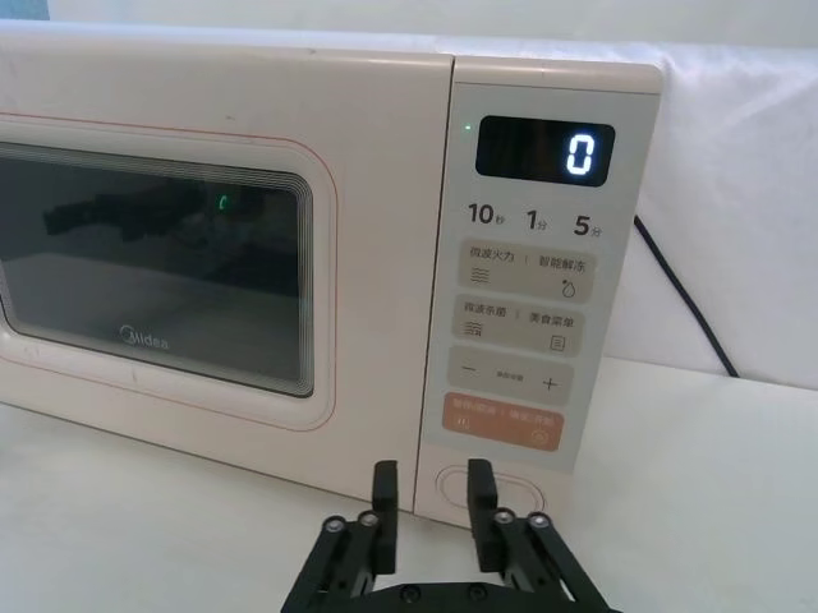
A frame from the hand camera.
How wide should I open the fingers to get around the digital display located at 529,150? Approximately 23 millimetres.
Compute the depth of the digital display located at 529,150 in camera coordinates. Around 207 millimetres.
How much does the button located at 541,382 measure along its longest side? It comes to about 59 millimetres.
Length of the digital display located at 529,150 (longest side)? Roughly 53 millimetres.
Give me the range from the camera to the button located at 541,382. It's about 243 millimetres away.
